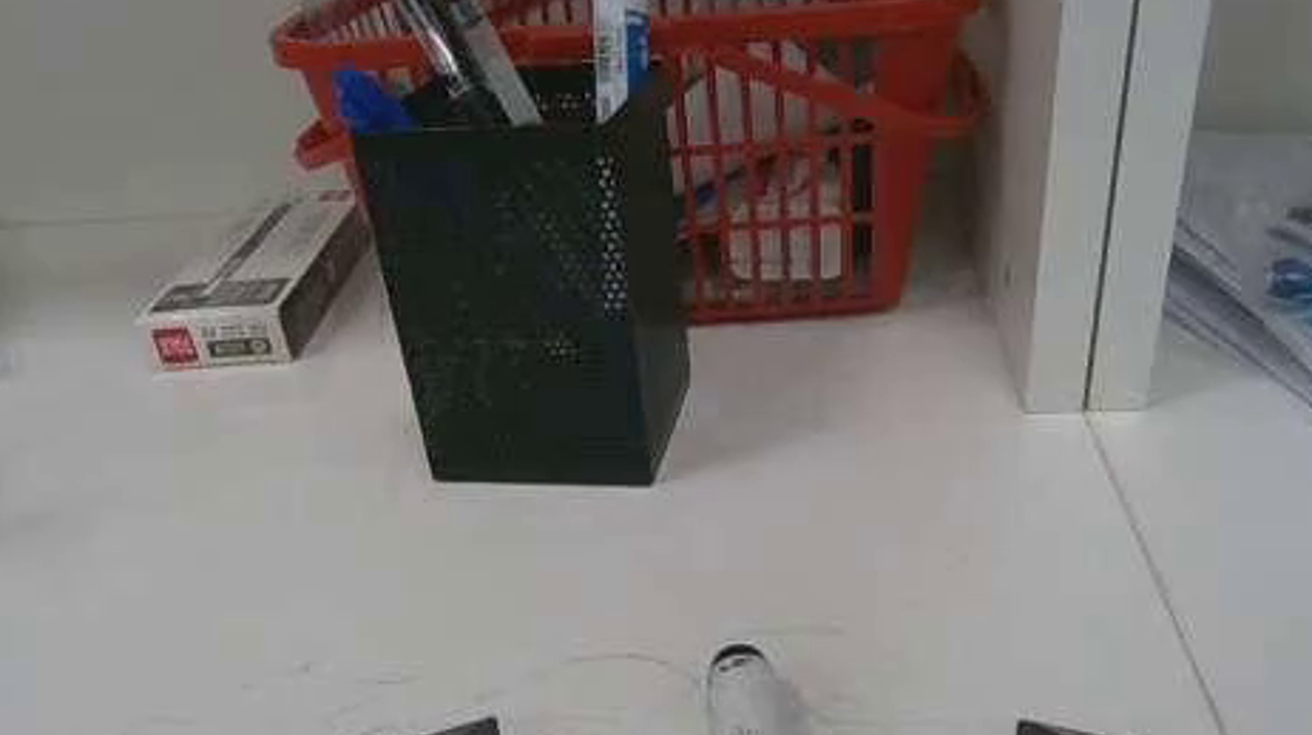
Prompt: Please work out how wide the pen cup is. Give it in cm. Reply in plain English.
Response: The estimated width of the pen cup is 9.2 cm.

Prompt: The pen cup or the red basket: which one is farther away from the camera? Reply in plain English.
Response: Of the pen cup and the red basket, the more remote from the camera is the red basket.

Prompt: Next, the distance between the pen cup and the red basket. Give it in cm. Reply in plain English.
Response: Measured in 3D, the distance from the pen cup to the red basket is 12.1 cm.

